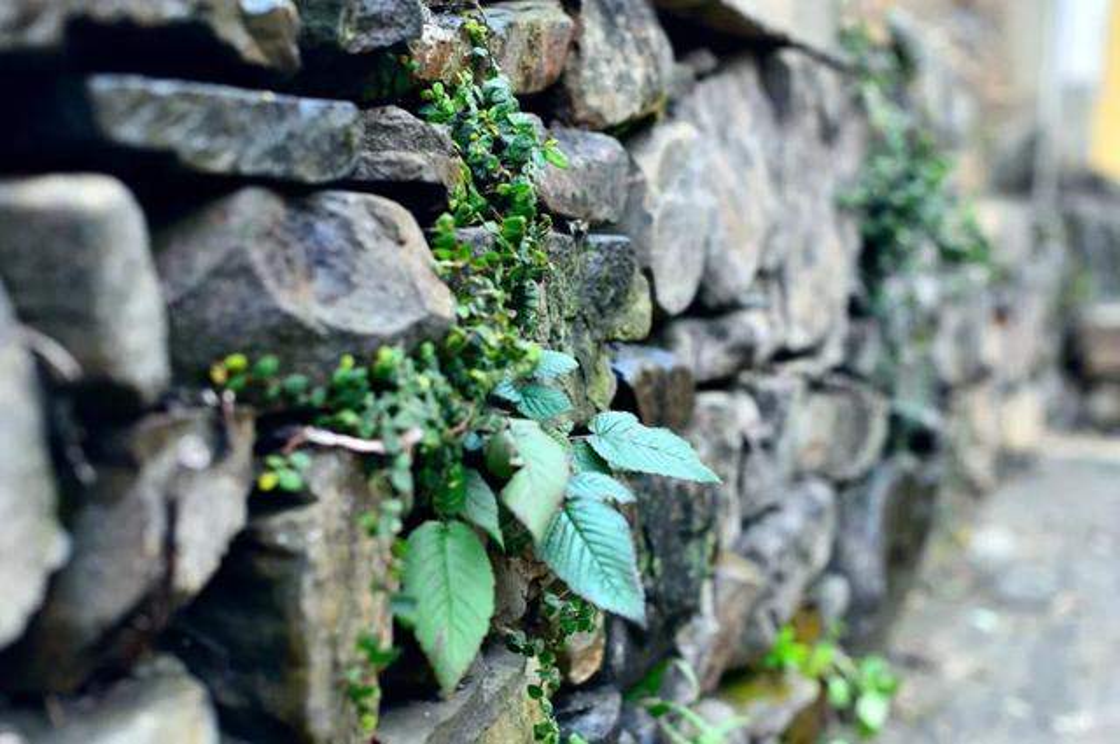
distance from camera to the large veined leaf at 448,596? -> About 88.9 centimetres
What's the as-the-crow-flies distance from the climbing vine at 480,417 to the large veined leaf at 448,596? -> About 10.4 centimetres
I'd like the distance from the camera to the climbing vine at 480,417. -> About 94.3 centimetres
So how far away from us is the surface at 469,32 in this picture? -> About 103.2 centimetres
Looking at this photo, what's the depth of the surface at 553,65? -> About 115.0 centimetres
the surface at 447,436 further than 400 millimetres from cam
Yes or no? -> Yes
